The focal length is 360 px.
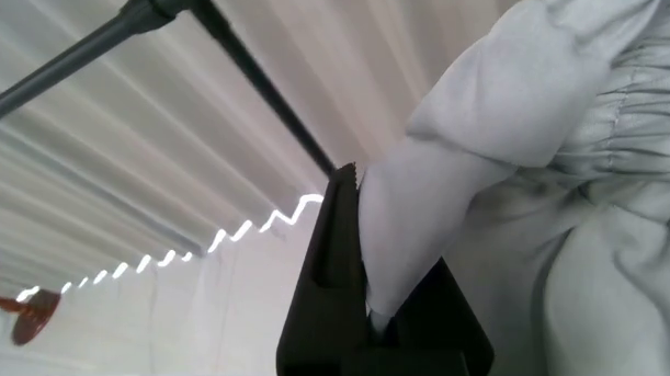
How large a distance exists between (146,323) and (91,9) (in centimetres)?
140.2

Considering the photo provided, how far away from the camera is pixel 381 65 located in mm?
1094

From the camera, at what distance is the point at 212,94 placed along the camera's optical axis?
1.163 m

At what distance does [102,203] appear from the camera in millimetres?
1479

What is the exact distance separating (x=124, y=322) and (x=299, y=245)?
1051 millimetres

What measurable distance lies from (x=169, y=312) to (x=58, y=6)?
4.318 feet

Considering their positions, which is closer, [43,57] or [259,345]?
[43,57]

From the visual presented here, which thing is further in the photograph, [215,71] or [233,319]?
[233,319]

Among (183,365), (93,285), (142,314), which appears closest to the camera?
(183,365)

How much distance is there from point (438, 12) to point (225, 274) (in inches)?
53.66

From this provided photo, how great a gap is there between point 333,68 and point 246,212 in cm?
81.2

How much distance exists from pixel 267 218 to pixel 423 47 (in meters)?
1.023

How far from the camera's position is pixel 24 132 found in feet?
3.844

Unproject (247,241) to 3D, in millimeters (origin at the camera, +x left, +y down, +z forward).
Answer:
(418, 255, 1681)

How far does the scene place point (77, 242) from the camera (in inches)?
68.04

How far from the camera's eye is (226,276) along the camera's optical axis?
5.327ft

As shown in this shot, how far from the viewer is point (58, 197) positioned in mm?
1439

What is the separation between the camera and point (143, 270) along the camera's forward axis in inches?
75.84

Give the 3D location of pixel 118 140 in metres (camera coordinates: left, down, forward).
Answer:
(0.780, -0.170, 1.255)

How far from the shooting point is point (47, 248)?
1.757m

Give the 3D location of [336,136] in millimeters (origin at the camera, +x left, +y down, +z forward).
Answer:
(-3, -191, 1314)

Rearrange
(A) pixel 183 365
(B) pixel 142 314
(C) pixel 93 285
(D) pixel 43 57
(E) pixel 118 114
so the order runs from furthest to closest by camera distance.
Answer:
(C) pixel 93 285 > (B) pixel 142 314 > (A) pixel 183 365 > (E) pixel 118 114 > (D) pixel 43 57

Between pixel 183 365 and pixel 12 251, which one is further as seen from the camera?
pixel 12 251
